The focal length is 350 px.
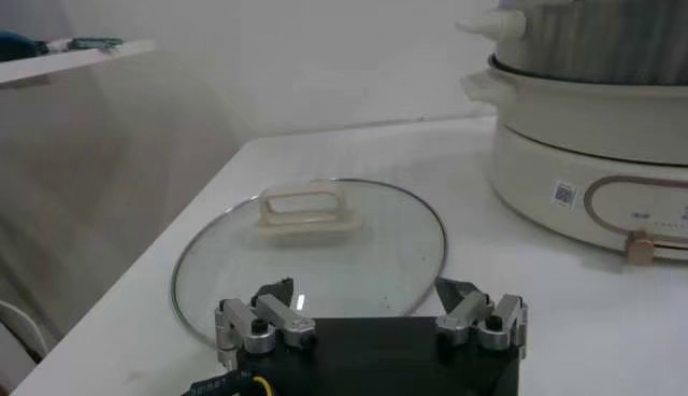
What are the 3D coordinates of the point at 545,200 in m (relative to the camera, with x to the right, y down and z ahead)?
(0.185, -0.001, 0.327)

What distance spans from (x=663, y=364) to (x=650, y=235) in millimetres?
99

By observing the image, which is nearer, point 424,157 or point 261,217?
point 261,217

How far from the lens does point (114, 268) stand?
0.963 meters

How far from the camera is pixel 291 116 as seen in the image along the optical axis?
70.9 centimetres

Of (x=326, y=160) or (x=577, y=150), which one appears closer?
(x=577, y=150)

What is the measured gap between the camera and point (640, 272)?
28.9cm

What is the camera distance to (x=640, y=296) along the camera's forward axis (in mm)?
270

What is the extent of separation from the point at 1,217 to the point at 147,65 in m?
0.628

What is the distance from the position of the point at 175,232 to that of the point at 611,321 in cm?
44.7

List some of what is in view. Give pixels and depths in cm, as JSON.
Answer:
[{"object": "cover", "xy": [313, 253], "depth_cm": 36.6}]

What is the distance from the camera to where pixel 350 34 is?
624 mm

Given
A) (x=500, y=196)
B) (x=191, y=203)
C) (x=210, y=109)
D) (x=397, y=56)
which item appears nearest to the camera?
(x=500, y=196)

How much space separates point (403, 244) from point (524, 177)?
13.5 centimetres

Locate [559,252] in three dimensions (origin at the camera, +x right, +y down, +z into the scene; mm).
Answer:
(196, 47, 323)

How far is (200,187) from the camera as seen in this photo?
0.811 m

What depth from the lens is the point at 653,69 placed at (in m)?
0.228

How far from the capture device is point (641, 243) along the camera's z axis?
0.895 ft
